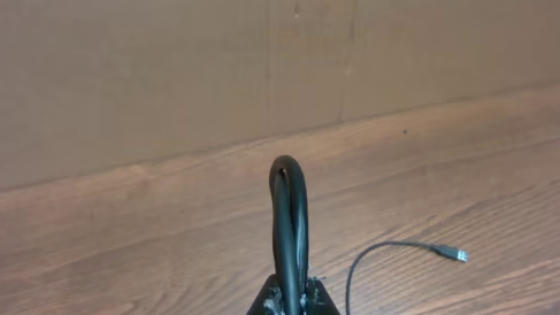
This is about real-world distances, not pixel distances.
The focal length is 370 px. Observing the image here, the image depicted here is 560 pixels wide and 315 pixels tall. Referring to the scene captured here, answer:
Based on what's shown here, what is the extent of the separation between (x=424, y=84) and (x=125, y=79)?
1.773 ft

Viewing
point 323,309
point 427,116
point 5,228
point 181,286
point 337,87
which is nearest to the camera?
point 323,309

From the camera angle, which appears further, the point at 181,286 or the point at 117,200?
the point at 117,200

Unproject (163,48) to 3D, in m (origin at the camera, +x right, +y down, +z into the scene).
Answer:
(-0.163, -0.153, 0.538)

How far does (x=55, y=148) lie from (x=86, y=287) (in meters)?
0.231

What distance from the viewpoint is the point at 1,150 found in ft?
1.849

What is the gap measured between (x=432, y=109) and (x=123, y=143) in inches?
23.27

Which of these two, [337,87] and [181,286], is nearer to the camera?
[181,286]

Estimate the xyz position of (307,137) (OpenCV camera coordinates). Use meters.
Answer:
(0.052, -0.037, 0.695)

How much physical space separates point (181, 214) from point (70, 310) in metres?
0.180

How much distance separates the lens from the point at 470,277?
18.88 inches

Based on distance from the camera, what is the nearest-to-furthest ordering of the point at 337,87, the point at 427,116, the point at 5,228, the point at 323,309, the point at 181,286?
the point at 323,309 → the point at 181,286 → the point at 5,228 → the point at 337,87 → the point at 427,116

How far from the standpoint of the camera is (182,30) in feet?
1.735

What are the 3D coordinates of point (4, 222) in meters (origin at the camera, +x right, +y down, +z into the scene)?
(-0.397, 0.094, 0.555)

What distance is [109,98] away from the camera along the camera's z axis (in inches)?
22.10

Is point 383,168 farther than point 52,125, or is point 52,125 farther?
point 383,168

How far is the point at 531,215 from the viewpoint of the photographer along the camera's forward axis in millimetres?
555

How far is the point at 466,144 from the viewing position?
2.223ft

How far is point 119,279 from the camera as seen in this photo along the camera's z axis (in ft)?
1.593

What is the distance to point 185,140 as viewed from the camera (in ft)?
2.128

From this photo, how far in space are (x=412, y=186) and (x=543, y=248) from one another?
0.202m

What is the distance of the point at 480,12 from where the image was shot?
0.655 m

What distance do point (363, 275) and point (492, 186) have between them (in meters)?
0.288
